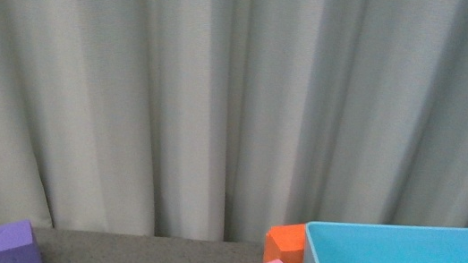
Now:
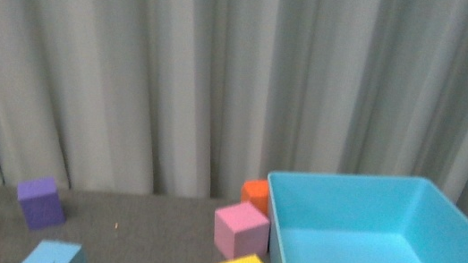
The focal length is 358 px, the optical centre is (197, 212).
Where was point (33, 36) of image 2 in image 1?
[3, 44]
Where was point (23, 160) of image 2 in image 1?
out of view
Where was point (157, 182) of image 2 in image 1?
[160, 220]
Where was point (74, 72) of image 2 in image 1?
[57, 90]
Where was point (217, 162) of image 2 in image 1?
[233, 197]
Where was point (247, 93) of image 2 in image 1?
[273, 117]
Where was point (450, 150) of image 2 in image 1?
out of view
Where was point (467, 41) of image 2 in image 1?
out of view
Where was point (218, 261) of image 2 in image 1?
out of view
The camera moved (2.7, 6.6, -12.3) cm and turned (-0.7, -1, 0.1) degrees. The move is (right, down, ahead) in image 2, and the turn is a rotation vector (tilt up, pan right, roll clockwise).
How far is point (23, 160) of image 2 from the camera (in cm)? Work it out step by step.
In image 1: out of view, so can't triangulate
Depth by eye ~ 67.7 cm
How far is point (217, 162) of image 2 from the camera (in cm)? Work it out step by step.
In image 1: (233, 197)
Lens distortion: small
With the camera's turn undone = (233, 197) rotated by (0.7, 1, -0.1) degrees = (239, 193)
Parallax in y = 193 - 162 = 31 px
Pixels from centre = 193 - 212 = -19 px
Depth = (focal length * move down - pixels from centre * move ahead) / parallax = (358 * 6.6 - (-19) * (-12.3)) / 31 = (2362.8 - 233.7) / 31 = 2129.1 / 31 = 68.7 cm
